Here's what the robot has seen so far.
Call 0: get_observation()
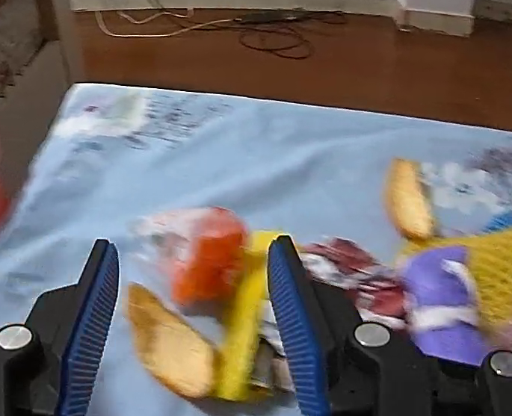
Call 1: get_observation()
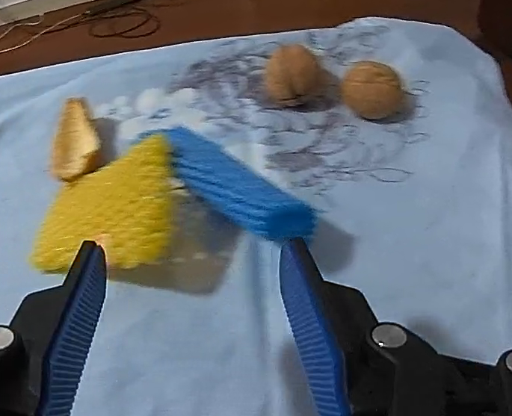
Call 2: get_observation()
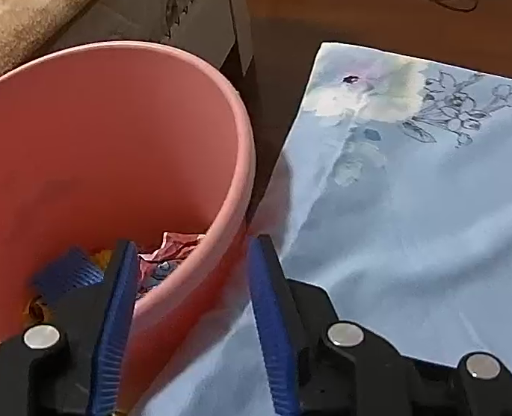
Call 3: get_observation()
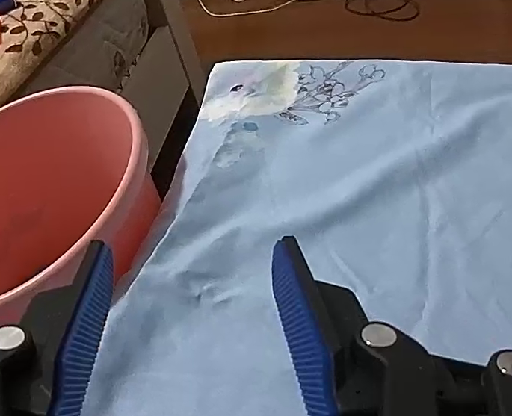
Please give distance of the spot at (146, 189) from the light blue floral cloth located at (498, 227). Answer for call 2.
27.5 centimeters
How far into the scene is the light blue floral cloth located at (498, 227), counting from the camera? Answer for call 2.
22.3 centimeters
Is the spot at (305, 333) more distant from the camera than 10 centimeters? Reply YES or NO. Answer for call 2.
NO
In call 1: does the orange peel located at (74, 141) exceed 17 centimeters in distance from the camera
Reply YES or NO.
YES
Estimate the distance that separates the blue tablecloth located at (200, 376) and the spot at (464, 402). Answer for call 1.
12.3 centimeters
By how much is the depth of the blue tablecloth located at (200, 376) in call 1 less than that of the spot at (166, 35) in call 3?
77.4 centimeters
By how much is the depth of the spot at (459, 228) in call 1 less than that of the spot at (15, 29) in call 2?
18.7 centimeters
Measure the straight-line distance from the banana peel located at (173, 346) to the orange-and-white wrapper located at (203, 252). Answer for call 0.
5.5 centimeters
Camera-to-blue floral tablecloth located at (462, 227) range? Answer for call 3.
24.4 centimeters
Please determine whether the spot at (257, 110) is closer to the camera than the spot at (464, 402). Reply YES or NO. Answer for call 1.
NO
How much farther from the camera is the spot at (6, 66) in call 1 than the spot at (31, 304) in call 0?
106.7 centimeters
